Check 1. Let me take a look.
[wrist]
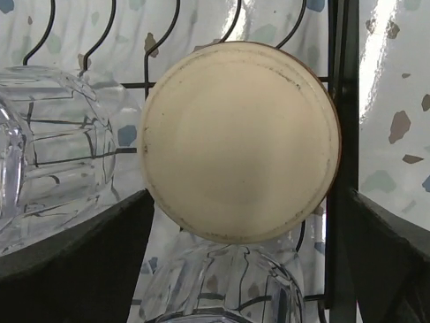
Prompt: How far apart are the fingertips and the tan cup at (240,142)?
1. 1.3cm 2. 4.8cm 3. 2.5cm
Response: 2. 4.8cm

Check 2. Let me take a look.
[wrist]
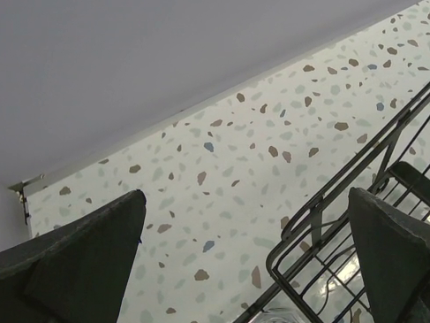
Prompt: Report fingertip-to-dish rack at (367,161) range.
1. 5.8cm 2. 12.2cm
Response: 2. 12.2cm

